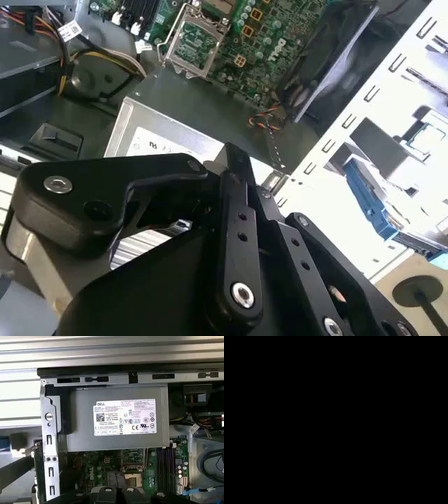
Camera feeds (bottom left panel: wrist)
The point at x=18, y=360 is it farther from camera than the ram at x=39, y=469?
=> Yes
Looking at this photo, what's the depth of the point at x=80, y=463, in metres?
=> It's 0.350m away.
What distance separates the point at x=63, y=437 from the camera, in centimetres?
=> Somewhere near 21.7cm.
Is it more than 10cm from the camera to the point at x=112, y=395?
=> Yes
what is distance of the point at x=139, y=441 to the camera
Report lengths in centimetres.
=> It's about 22.6cm away.
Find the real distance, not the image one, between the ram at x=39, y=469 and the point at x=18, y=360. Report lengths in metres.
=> They're about 0.231m apart.
